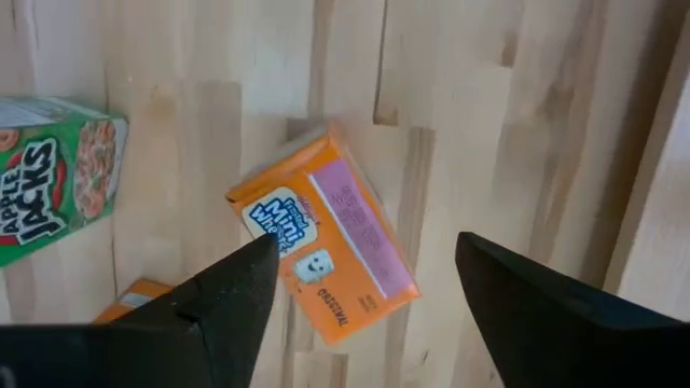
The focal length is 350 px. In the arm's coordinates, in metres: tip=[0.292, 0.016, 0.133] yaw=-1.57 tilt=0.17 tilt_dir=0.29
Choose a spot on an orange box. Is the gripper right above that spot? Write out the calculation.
Orange box: pixel (305, 199)
Spot straight below the gripper: (372, 235)
Gap right in the image ~ -0.024 m
Gap up in the image ~ 0.013 m
Image right, in the arm's axes = (cos(yaw), sin(yaw)) = (cos(-1.57), sin(-1.57)) = (0.001, -1.000)
Image up, in the arm's axes = (-sin(yaw), cos(yaw)) = (1.000, 0.001)
Move = gap right * image right + gap up * image up = -0.024 * (0.001, -1.000) + 0.013 * (1.000, 0.001) = (0.013, 0.024) m
Goal = tip + move = (0.292, 0.016) + (0.013, 0.024) = (0.305, 0.040) m
Length of the move = sqrt(0.013**2 + 0.024**2) = 0.027 m
Lined up (within 0.02 m)? 0.027 >= 0.02, so no
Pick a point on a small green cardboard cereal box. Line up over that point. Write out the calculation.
Small green cardboard cereal box: pixel (60, 139)
Spot straight below the gripper: (372, 235)
Gap right in the image ~ -0.157 m
Gap up in the image ~ 0.030 m
Image right, in the arm's axes = (cos(yaw), sin(yaw)) = (cos(-1.57), sin(-1.57)) = (0.001, -1.000)
Image up, in the arm's axes = (-sin(yaw), cos(yaw)) = (1.000, 0.001)
Move = gap right * image right + gap up * image up = -0.157 * (0.001, -1.000) + 0.030 * (1.000, 0.001) = (0.030, 0.157) m
Goal = tip + move = (0.292, 0.016) + (0.030, 0.157) = (0.322, 0.173) m
Length of the move = sqrt(0.030**2 + 0.157**2) = 0.160 m
Lined up already (within 0.02 m)? 0.160 >= 0.02, so no
